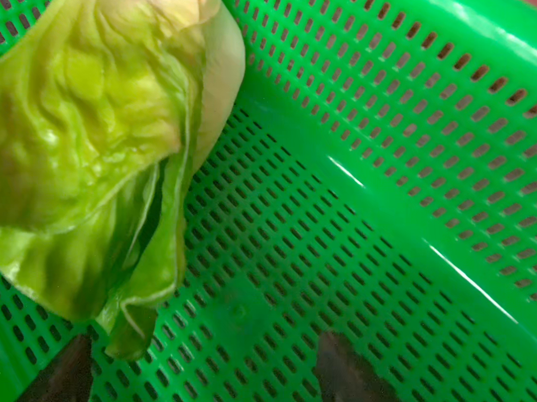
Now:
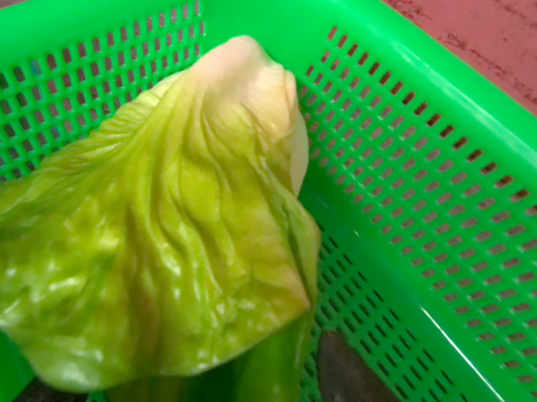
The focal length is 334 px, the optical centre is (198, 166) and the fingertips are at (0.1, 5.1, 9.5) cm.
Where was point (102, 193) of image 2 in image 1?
out of view
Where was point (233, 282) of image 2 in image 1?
[110, 144]
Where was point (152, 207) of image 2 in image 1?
[32, 91]
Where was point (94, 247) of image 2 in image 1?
out of view
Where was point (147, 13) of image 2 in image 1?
out of view
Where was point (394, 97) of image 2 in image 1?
out of view
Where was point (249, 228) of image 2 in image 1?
[132, 98]
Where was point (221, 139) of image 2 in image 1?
[118, 31]
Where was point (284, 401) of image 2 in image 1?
[175, 253]
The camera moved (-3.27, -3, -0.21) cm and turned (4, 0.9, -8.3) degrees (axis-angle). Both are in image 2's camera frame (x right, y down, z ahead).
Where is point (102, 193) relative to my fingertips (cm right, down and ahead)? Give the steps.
Same point in image 1: out of view, so can't triangulate
Depth by eye ≈ 9.6 cm
Right of the camera = (x - centre x) × depth / focal length = (102 - 198) × 9.6 / 334 = -2.8 cm
Down from the camera = (y - centre y) × depth / focal length = (193 - 166) × 9.6 / 334 = 0.8 cm
From the fingertips = (right, down, depth) - fingertips = (-2.8, 0.8, 9.6) - (0.1, 5.1, 9.5) = (-2.9, -4.3, 0.1) cm
Between the fingers? no
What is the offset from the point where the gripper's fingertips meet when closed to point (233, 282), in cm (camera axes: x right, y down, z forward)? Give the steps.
Same point in image 1: (110, 144)
Lens distortion: small
Without the rotation = (110, 144) rotated by (-4, -0.9, 8.3) degrees = (107, 154)
Disparity in y = 154 - 282 = -128 px
Pixels from centre = 154 - 166 = -12 px
Depth = (focal length × move down - pixels from centre × move ahead) / disparity = (334 × (-3) - (-12) × (-0.21)) / (-128) = (-1002 - 2.52) / (-128) = -1004.52 / (-128) = 7.8 cm
Right of the camera ≈ 0.8 cm
Down from the camera ≈ 2.5 cm
From the fingertips = (right, down, depth) - fingertips = (0.8, 2.5, 7.8) - (0.1, 5.1, 9.5) = (0.7, -2.6, -1.7) cm
Between the fingers? no
